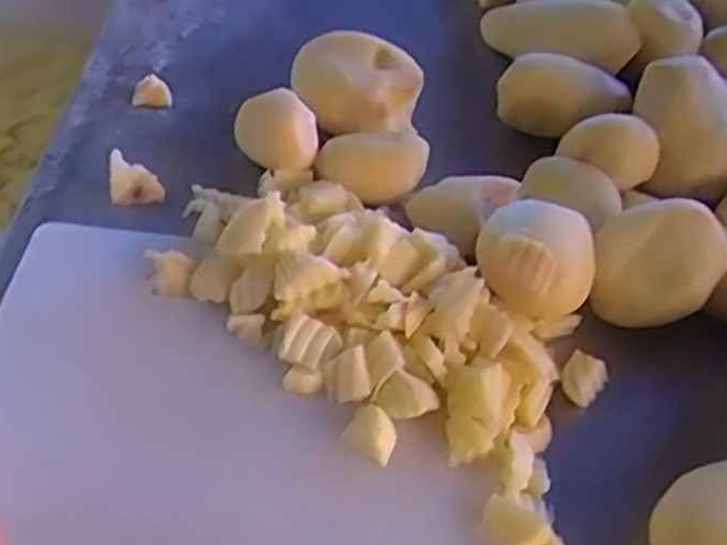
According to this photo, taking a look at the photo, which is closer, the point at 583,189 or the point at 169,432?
the point at 169,432

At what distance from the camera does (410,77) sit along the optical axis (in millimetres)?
521

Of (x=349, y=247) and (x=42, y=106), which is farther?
(x=42, y=106)

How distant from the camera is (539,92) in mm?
553

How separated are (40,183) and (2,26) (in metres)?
0.94

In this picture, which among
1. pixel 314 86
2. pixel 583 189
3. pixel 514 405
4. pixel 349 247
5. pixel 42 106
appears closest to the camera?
pixel 514 405

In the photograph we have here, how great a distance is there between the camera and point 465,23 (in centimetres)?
67.4

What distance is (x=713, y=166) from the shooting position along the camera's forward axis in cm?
50.3

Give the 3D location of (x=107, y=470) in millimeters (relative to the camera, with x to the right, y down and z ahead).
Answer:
(-120, 93, 378)

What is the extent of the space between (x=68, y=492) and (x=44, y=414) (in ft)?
0.14

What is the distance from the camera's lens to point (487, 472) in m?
0.38

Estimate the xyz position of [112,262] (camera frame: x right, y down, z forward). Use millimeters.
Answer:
(-139, -5, 445)

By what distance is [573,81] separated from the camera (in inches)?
21.65

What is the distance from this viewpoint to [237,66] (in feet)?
1.90

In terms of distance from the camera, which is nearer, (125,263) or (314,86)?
(125,263)

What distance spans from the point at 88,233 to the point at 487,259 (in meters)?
0.22

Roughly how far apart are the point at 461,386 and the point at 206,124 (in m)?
0.26

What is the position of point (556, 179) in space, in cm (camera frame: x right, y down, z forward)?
(11.7, -5.6, 48.8)

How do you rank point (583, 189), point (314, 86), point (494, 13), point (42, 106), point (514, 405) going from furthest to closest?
1. point (42, 106)
2. point (494, 13)
3. point (314, 86)
4. point (583, 189)
5. point (514, 405)

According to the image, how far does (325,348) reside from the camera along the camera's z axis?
39.9 centimetres

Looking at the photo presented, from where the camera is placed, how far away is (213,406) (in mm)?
394

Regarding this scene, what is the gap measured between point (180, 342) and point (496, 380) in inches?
6.32

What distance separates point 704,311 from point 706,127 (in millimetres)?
119
